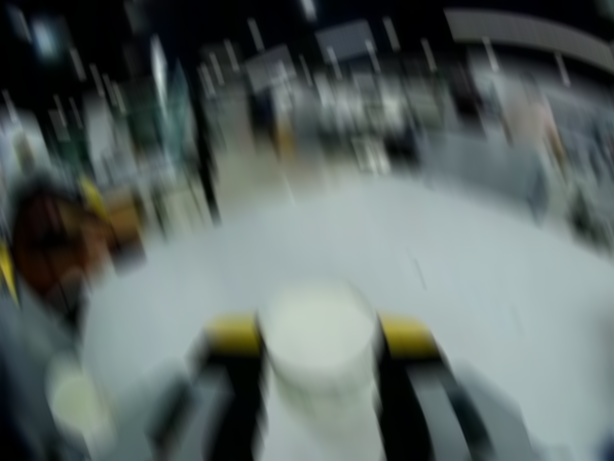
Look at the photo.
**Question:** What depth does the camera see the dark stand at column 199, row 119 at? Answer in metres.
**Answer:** ~0.59 metres

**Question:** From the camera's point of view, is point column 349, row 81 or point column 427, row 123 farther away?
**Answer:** point column 349, row 81

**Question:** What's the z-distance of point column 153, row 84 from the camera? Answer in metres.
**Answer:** ~3.95 metres

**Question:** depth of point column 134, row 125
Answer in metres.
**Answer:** ~4.15 metres

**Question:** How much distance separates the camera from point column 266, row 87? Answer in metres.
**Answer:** ~5.02 metres

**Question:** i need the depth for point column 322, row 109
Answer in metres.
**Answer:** ~4.96 metres

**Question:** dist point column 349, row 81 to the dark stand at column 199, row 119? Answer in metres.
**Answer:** ~5.57 metres

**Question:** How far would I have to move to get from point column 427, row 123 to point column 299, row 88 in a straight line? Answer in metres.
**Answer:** ~4.48 metres

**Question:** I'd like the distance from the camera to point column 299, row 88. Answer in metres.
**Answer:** ~5.14 metres

